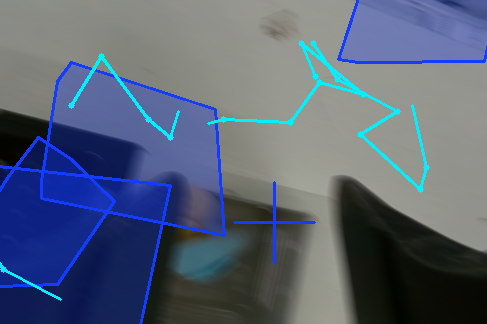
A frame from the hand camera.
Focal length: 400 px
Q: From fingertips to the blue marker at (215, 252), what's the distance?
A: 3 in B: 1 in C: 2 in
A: A
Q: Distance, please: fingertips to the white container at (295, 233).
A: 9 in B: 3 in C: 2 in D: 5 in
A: B
